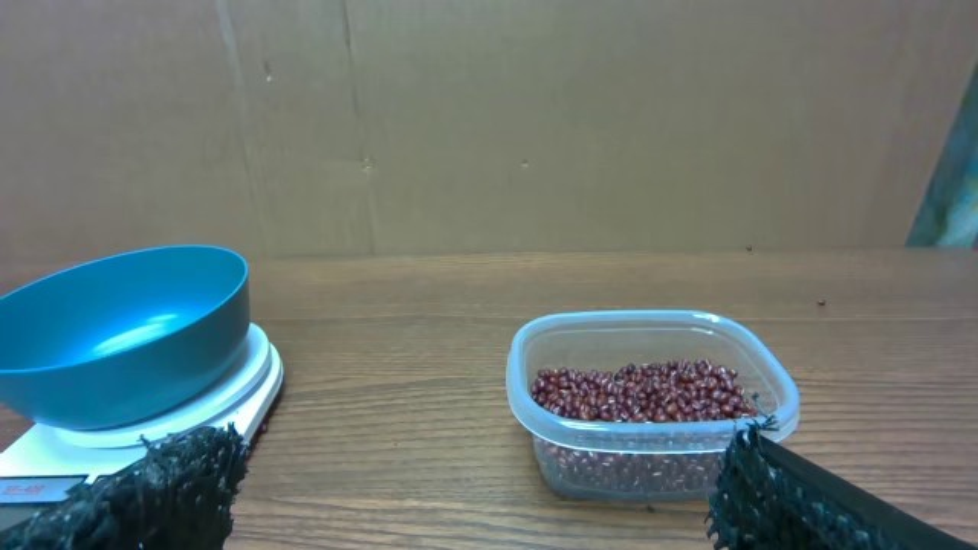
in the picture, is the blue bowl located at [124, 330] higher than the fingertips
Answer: yes
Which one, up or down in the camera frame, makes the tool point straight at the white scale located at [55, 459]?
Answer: down
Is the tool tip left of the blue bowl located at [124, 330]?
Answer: no
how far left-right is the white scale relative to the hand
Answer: left by 27.3 centimeters
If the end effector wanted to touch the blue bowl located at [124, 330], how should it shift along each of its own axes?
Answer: left by 29.3 centimeters, down by 13.6 centimeters, forward by 26.8 centimeters
